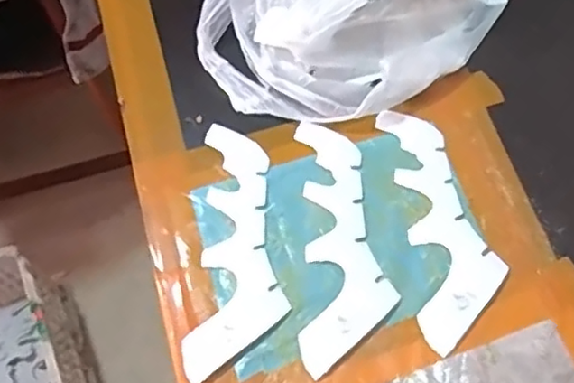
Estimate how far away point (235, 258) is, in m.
0.545
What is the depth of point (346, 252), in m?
0.549
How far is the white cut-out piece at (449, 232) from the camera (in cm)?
56.4
